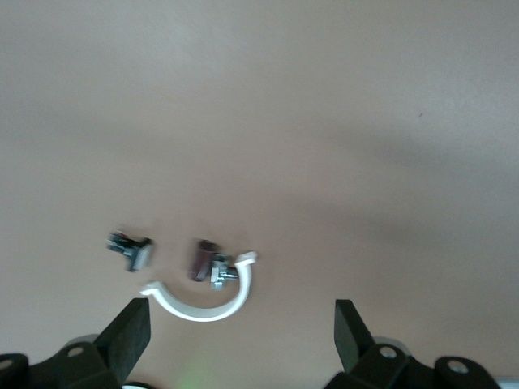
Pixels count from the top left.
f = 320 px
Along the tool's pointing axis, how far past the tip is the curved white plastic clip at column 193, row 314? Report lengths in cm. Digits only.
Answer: 35.0
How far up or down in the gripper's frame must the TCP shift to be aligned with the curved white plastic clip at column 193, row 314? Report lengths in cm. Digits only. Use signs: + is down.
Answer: 16.5
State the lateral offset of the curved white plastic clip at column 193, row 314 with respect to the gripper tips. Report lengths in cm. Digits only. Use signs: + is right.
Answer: -10.6
